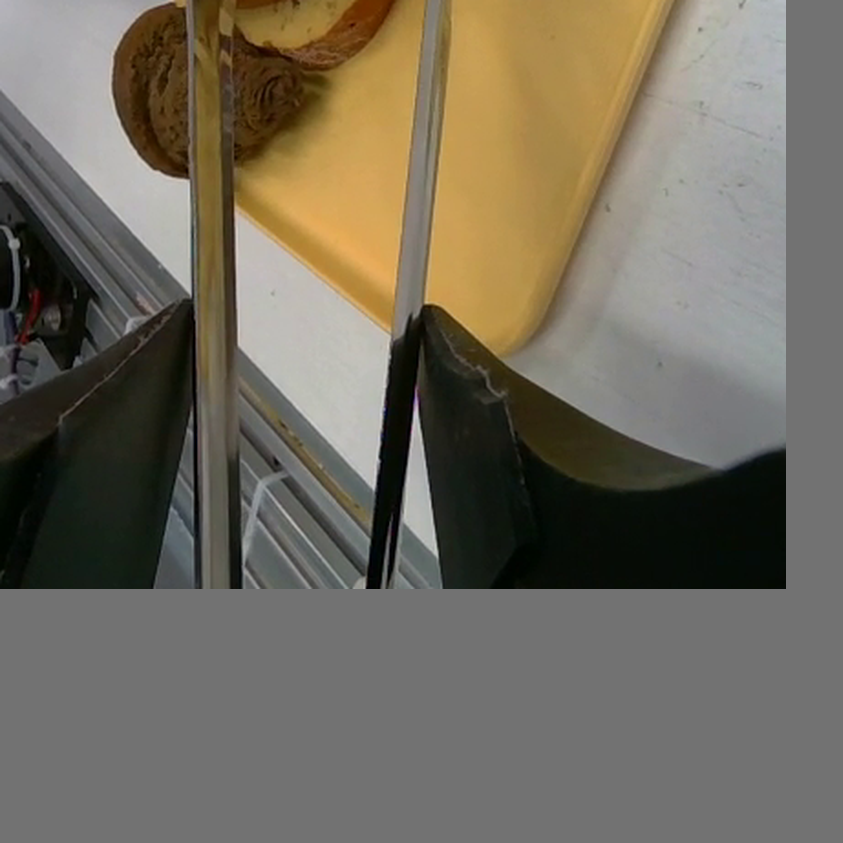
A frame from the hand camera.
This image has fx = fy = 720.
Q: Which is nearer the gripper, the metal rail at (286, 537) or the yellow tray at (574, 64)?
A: The yellow tray.
